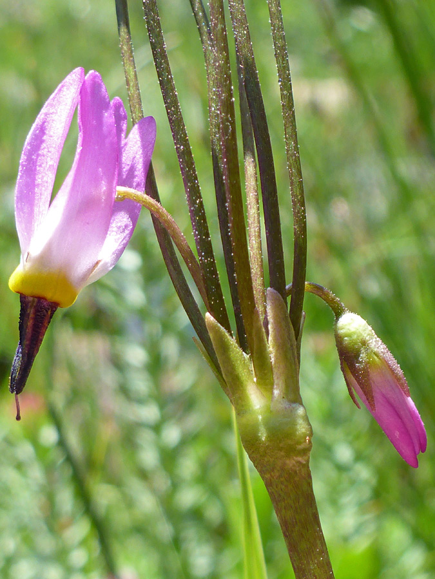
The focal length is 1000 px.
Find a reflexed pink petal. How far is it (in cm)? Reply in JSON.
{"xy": [84, 190], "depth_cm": 6.4}
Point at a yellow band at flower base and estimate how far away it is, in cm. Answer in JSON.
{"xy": [44, 285], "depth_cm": 6.4}
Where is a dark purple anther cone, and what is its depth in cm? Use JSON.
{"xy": [29, 340], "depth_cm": 6.4}
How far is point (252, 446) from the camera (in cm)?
6.2
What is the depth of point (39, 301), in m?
0.06
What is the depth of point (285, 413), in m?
0.06
